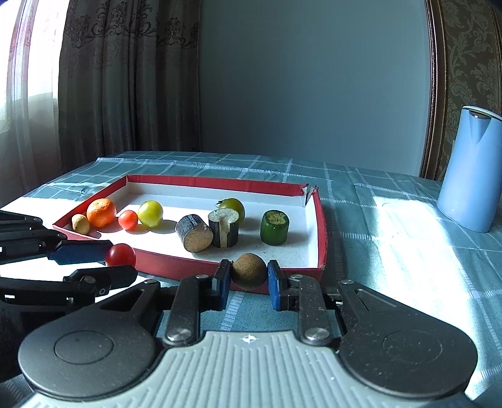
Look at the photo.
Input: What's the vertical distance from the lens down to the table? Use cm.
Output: 15.4 centimeters
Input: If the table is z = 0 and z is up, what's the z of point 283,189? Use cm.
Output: 2.5 centimeters
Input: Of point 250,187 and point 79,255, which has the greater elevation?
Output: Point 79,255
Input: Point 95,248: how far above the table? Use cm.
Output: 5.6 centimeters
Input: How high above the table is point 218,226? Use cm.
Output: 2.7 centimeters
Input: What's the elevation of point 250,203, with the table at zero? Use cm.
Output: 0.0 centimeters
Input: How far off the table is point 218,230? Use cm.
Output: 2.2 centimeters
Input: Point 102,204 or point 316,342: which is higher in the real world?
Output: Point 316,342
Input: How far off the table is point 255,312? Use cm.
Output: 0.0 centimeters
